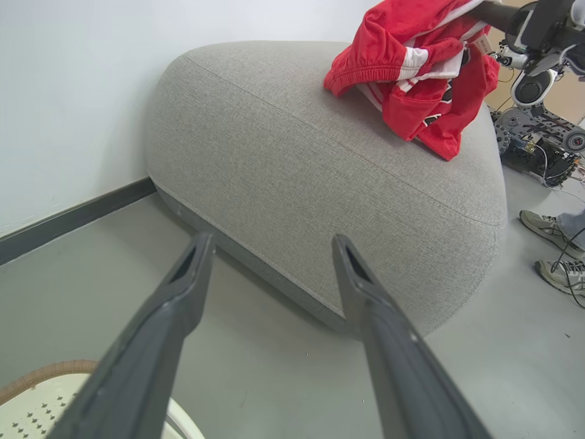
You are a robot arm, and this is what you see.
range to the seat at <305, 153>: 37.3 cm.
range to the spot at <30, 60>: 30.9 cm.
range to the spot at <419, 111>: 34.2 cm.
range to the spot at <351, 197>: 36.5 cm.
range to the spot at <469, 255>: 35.4 cm.
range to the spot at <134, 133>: 49.6 cm.
